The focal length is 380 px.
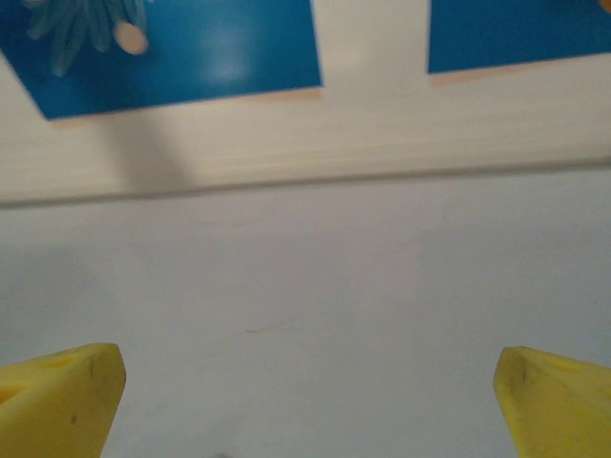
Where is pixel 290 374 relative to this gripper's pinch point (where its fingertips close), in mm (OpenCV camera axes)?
(-13, 94, 234)

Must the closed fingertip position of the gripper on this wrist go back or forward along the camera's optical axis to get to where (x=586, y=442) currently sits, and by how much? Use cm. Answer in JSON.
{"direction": "back", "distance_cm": 2.8}

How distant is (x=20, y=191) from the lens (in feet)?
2.159

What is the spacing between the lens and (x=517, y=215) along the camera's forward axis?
1.393 feet

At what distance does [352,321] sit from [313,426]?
10.1 cm

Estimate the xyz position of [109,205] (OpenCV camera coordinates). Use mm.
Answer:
(-311, -37, 597)

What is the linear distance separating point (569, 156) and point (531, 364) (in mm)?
530

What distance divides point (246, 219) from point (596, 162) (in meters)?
0.473

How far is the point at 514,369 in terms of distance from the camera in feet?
0.286

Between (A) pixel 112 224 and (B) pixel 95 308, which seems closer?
(B) pixel 95 308

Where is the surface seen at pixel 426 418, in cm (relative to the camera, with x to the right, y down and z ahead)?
(9.3, 14.4, 28.2)

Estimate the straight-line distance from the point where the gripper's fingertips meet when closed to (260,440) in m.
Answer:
0.239

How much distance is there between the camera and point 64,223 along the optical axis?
1.896 feet

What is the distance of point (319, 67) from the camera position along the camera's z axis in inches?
18.10

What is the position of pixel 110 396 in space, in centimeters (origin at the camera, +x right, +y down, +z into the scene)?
(-4.7, 4.0, 9.0)

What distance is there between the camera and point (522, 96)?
45.3cm

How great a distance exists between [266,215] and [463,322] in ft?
0.908

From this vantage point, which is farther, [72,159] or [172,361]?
[72,159]

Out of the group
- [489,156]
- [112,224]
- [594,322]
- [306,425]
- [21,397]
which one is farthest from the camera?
[112,224]

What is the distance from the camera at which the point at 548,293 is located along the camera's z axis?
13.52 inches

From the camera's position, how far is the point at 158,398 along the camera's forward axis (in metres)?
0.331

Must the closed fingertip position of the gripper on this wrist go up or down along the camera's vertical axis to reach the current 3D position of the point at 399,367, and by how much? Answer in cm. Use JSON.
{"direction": "down", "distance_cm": 8.4}

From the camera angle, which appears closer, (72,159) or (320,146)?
(320,146)

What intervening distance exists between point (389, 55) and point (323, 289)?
28.4 cm

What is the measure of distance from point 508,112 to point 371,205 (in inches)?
8.12

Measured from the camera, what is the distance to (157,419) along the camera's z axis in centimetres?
31.7

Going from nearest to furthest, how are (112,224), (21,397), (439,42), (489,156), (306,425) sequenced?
1. (21,397)
2. (306,425)
3. (439,42)
4. (489,156)
5. (112,224)
